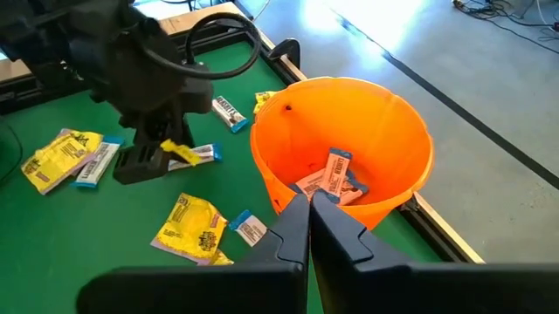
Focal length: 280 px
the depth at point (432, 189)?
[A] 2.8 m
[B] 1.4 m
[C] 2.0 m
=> B
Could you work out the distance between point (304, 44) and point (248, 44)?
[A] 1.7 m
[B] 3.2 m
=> A
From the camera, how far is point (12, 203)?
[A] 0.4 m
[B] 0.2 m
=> A
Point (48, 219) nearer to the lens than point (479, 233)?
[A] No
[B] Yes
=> B
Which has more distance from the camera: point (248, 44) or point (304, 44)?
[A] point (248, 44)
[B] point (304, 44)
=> B
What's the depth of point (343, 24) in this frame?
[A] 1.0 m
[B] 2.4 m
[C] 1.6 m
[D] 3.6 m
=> B
